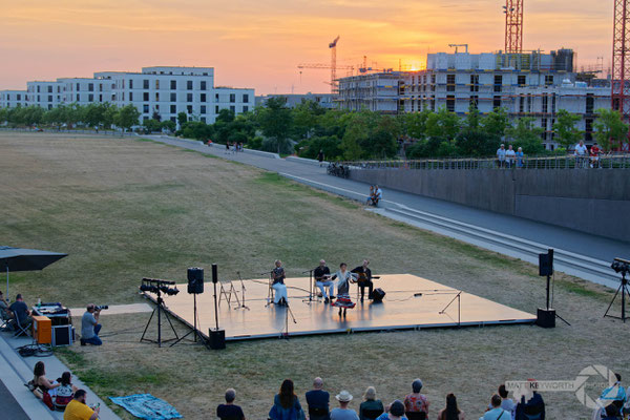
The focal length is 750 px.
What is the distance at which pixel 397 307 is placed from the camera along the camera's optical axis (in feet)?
63.6

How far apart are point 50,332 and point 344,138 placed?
57.2 m

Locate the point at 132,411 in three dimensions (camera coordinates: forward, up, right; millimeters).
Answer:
(12164, -3275, -2967)

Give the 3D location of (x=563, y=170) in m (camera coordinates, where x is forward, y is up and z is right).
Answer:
(32.50, 1.71, 10.81)

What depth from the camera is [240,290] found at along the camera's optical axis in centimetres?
2080

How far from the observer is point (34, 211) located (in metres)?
35.5

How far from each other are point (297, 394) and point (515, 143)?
212 ft

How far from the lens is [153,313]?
1811 centimetres

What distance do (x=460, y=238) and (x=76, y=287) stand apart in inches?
629

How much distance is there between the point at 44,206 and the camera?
122 ft

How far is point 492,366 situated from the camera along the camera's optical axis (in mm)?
14953

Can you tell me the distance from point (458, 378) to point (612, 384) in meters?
2.76

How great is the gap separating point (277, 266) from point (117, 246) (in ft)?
36.1

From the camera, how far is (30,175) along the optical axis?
49.7 meters

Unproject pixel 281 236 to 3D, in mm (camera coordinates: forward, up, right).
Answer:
(30734, -1102, -1361)

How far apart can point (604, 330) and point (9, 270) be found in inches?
561

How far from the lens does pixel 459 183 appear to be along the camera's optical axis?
39.6 meters

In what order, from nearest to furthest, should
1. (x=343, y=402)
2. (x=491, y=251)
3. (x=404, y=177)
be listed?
1. (x=343, y=402)
2. (x=491, y=251)
3. (x=404, y=177)

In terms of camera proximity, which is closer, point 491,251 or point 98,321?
point 98,321

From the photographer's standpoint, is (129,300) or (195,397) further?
(129,300)

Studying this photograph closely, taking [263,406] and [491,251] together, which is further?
[491,251]

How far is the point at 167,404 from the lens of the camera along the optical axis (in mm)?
12492

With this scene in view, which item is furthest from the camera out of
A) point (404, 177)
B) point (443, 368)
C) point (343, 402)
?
point (404, 177)
